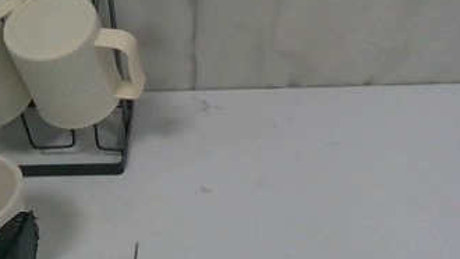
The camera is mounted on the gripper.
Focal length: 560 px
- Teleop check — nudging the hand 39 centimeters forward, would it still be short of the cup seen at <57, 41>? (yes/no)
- No.
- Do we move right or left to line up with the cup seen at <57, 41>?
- Left.
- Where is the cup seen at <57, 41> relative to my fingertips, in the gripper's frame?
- Left: 11.4 centimeters, down: 10.9 centimeters and forward: 30.8 centimeters.
